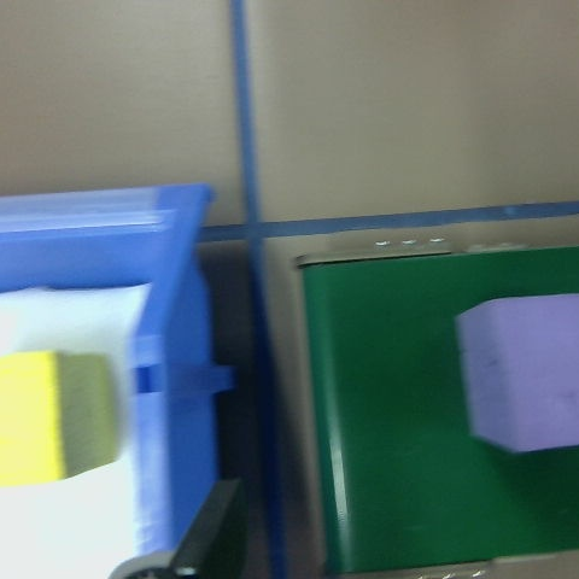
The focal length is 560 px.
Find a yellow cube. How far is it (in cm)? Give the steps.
Pixel: (46, 403)
Edge pixels: (41, 351), (49, 480)
Size in the image = √((49 − 41)² + (480 − 351)²) = 129 px
True size ≈ 5.6 cm
Distance from the camera = focal length × true size ÷ size in the image = 560 × 5.6 ÷ 129 = 24.3 cm
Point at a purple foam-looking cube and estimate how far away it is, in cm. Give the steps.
Pixel: (555, 374)
Edge pixels: (549, 296), (566, 445)
Size in the image = √((566 − 549)² + (445 − 296)²) = 150 px
True size ≈ 6.4 cm
Distance from the camera = focal length × true size ÷ size in the image = 560 × 6.4 ÷ 150 = 23.9 cm
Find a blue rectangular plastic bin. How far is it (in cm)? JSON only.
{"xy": [124, 238], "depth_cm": 28.3}
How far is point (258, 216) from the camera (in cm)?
35.0
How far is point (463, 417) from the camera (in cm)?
27.0
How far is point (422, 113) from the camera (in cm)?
36.1
